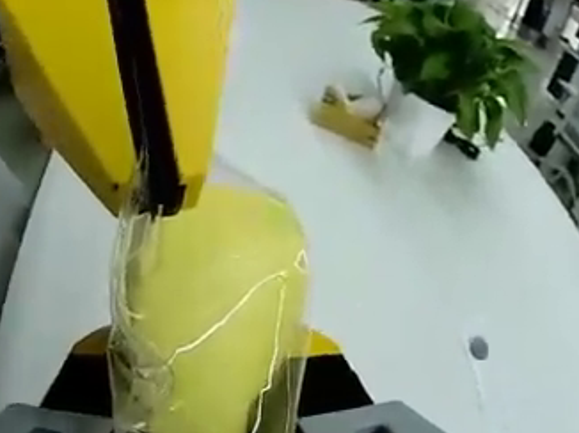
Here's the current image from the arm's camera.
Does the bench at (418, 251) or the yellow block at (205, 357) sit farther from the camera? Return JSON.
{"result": "bench"}

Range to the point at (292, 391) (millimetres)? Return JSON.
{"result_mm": 73}

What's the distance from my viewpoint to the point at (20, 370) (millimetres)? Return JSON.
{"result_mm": 278}

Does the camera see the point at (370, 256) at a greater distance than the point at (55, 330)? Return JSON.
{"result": true}

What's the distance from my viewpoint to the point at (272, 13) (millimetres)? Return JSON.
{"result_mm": 1167}

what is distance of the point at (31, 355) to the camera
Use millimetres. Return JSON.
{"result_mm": 292}

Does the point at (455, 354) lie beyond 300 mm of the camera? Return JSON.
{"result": true}

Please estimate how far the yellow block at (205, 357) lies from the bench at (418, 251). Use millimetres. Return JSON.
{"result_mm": 550}

